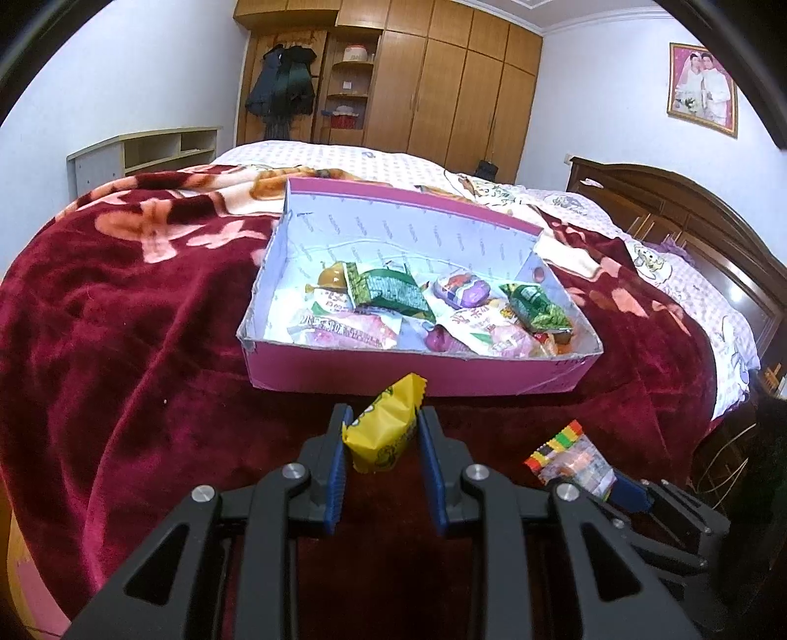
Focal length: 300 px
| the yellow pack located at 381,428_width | 2.1 cm |
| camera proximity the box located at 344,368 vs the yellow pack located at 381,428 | the yellow pack |
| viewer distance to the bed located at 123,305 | 17.8 cm |
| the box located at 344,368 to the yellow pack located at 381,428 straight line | 7.5 cm |
